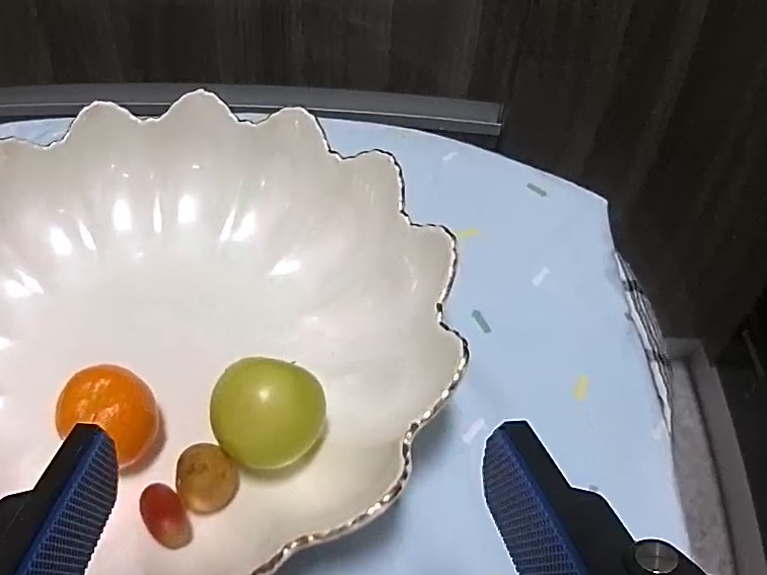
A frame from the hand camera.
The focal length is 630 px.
1. Measuring each object's horizontal distance from the right edge of the image, which is closer, the tangerine @ (x=107, y=397) or the green fruit @ (x=265, y=401)?
the green fruit
2. Sweeping your eyes across the image from right to left, which do you reach first, the tangerine @ (x=107, y=397) or the green fruit @ (x=265, y=401)?
the green fruit
